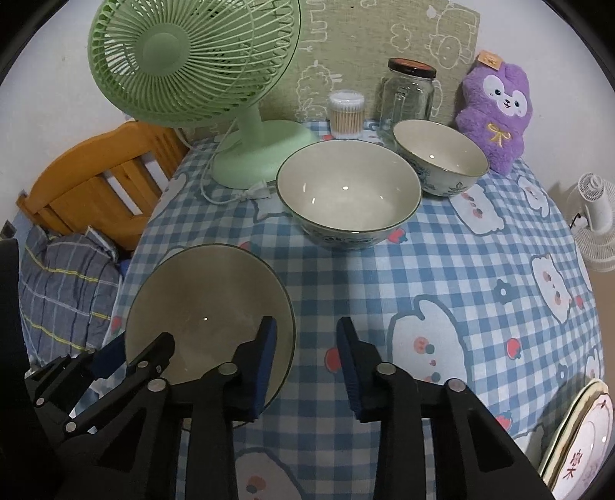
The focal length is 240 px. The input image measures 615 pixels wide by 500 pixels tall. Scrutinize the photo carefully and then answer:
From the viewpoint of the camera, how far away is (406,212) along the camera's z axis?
0.181 meters

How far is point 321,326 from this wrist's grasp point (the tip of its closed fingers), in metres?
0.073

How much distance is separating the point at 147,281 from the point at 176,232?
14.0cm

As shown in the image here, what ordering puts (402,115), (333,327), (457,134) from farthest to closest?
(402,115) > (457,134) > (333,327)

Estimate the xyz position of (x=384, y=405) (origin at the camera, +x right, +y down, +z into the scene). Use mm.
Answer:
(25, 46, 63)

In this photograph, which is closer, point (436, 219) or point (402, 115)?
point (436, 219)

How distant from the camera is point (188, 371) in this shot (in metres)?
0.157

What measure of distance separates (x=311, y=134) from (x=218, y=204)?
7.07 inches

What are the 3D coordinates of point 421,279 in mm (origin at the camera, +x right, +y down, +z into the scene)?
(112, 15, 211)

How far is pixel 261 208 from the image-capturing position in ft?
0.899

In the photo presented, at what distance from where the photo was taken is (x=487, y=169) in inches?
7.56

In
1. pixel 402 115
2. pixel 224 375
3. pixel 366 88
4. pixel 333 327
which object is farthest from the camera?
pixel 366 88

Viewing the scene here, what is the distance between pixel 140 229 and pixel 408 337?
0.761m

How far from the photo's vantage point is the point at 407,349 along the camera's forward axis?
180 millimetres

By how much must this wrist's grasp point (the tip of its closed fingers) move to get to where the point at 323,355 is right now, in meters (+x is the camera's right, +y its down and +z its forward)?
(0.013, 0.039, 0.056)

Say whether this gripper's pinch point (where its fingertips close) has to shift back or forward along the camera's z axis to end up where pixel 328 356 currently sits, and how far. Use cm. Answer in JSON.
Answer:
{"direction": "forward", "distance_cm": 5.6}

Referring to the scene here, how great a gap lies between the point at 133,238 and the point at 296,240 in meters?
0.702

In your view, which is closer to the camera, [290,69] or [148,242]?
[148,242]

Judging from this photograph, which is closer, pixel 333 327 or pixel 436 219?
pixel 333 327

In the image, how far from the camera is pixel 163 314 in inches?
6.18

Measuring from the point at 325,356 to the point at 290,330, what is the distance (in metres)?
0.075

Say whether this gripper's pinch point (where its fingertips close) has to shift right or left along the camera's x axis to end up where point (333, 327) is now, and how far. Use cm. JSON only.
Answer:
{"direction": "right", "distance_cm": 2.3}

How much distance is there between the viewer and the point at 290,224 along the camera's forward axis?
259mm

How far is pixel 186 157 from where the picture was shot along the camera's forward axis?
1.209 feet

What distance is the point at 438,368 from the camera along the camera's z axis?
16.7cm

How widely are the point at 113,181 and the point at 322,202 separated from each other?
1.967 ft

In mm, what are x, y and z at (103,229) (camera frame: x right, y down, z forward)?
(-699, -120, 593)
